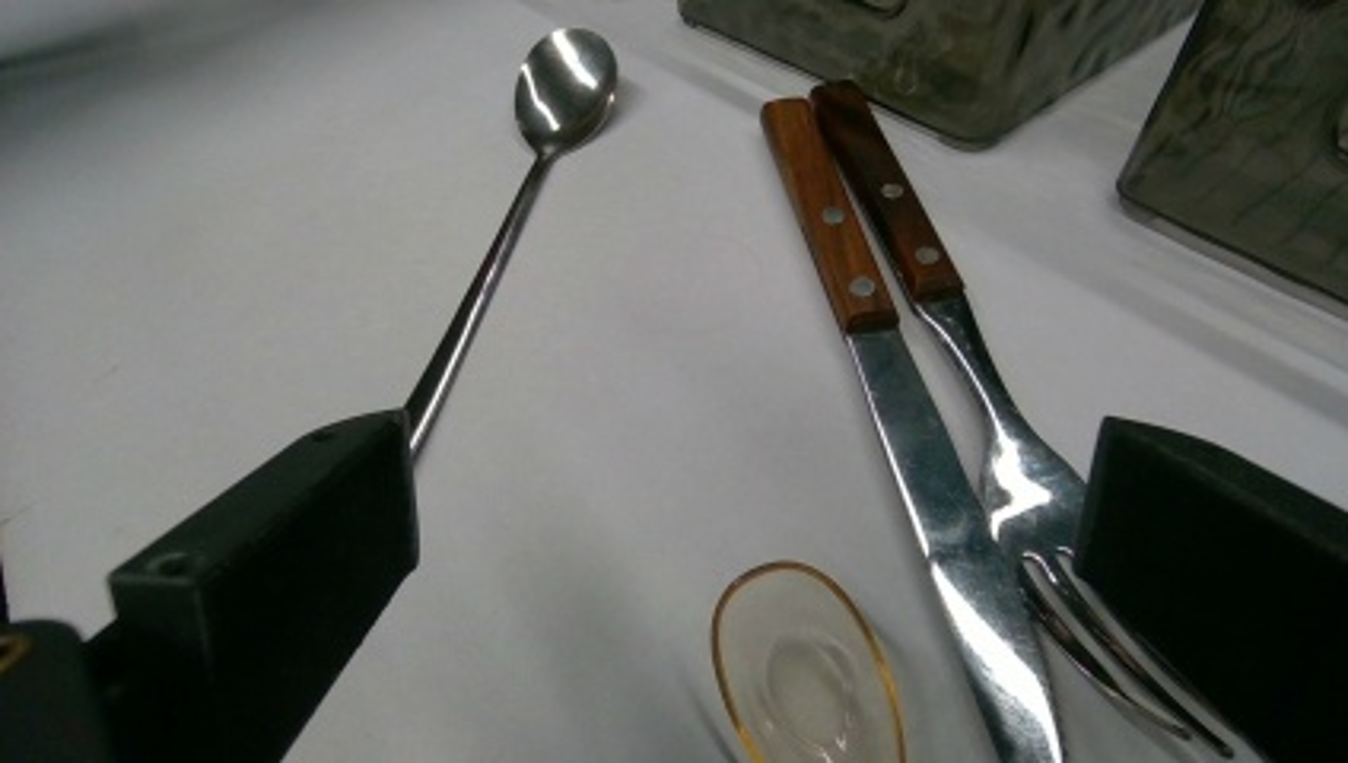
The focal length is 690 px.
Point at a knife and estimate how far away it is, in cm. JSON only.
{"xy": [968, 564], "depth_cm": 12.7}
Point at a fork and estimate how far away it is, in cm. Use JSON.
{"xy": [1031, 488], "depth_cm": 13.5}
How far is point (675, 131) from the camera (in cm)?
23.1
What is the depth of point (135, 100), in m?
0.296
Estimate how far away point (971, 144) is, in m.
0.209
